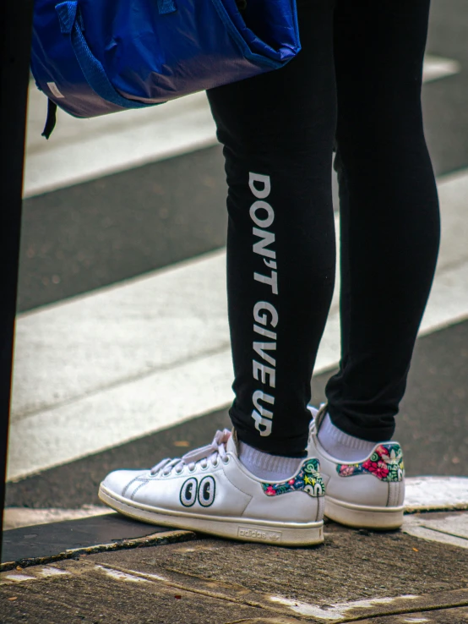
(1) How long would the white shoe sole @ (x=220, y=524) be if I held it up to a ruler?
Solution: Roughly 0.27 meters
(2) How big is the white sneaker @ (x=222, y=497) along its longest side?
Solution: Roughly 0.26 meters
